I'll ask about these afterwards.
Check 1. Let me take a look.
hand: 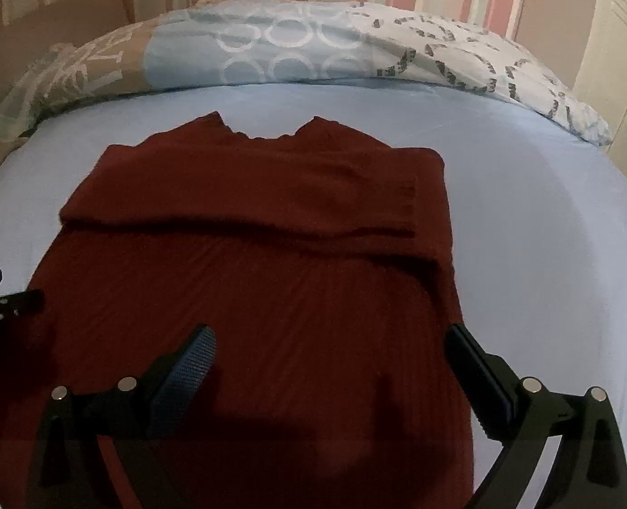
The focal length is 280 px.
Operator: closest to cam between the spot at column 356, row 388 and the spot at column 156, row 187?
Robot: spot at column 356, row 388
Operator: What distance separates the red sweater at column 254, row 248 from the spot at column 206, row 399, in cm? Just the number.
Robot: 11.4
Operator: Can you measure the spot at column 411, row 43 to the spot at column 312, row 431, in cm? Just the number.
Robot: 61.3
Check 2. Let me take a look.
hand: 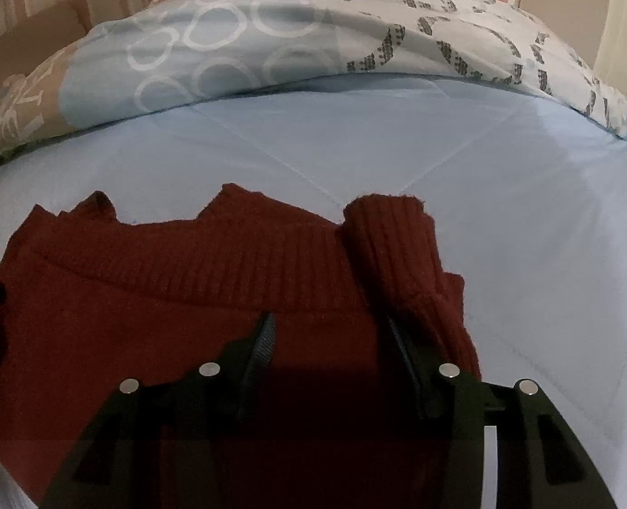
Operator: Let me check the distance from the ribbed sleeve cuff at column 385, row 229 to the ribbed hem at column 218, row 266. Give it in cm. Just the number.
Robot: 9.2
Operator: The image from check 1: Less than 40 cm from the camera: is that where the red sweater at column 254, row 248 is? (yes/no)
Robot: yes
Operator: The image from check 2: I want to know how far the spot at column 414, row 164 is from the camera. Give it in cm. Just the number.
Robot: 21.9
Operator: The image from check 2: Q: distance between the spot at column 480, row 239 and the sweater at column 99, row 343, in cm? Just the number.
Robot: 25.8
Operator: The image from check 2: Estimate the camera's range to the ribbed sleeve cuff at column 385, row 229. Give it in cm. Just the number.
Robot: 11.5
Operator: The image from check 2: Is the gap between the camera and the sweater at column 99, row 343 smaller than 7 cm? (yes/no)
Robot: no
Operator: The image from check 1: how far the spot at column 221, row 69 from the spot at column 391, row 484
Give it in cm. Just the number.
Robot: 63.1
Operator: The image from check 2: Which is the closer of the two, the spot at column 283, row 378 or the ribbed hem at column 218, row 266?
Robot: spot at column 283, row 378
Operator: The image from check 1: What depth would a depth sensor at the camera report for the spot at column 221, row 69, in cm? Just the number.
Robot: 44.1
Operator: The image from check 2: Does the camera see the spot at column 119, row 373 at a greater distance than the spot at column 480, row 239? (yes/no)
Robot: no
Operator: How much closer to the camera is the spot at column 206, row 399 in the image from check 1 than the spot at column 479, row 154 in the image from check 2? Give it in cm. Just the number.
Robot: 7.9
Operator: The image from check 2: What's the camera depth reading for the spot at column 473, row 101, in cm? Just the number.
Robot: 26.8
